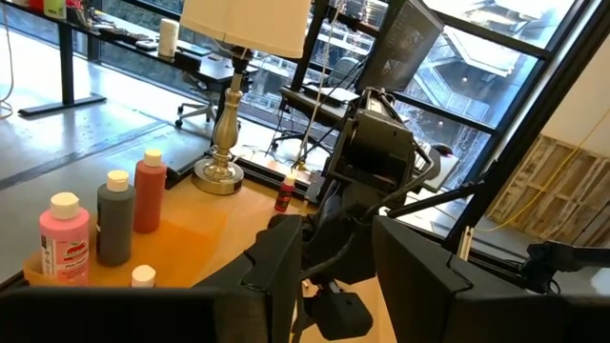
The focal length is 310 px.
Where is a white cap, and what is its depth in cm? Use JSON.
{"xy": [64, 200], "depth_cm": 37.2}
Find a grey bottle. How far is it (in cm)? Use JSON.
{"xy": [115, 191], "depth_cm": 44.6}
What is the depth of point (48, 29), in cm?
340.9
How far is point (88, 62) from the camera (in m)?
3.619
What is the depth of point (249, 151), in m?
1.033
